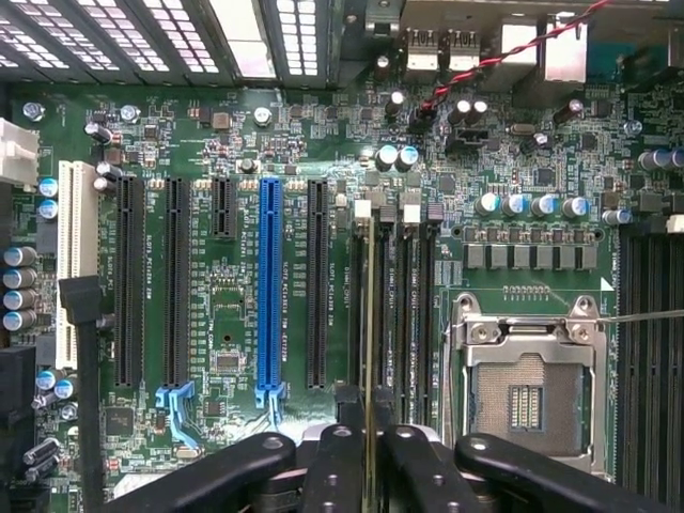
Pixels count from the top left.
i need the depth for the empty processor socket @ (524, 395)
19.1 cm

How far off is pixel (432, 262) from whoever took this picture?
18.9 cm

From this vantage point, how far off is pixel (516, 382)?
19.0 cm

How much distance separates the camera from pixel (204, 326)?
18.9 cm

